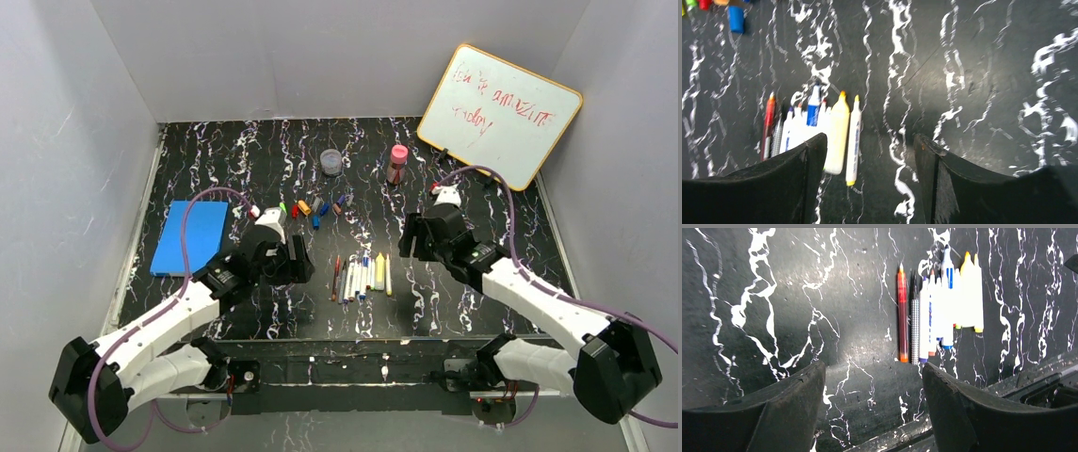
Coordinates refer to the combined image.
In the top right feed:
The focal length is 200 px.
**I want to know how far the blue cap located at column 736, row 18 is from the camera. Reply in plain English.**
Approximately 27 cm.

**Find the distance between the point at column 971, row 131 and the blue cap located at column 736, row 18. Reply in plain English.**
I'd say 34 cm.

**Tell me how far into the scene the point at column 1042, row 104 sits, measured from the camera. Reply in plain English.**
Around 21 cm.

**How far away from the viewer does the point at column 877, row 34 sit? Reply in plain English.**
It's about 24 cm away.

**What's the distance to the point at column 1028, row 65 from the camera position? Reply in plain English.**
21 cm.

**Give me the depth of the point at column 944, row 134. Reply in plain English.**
That's 23 cm.

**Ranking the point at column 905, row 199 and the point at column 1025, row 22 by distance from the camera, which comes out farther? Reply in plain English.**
The more distant is the point at column 905, row 199.

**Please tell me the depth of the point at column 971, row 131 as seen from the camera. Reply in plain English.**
22 cm or so.

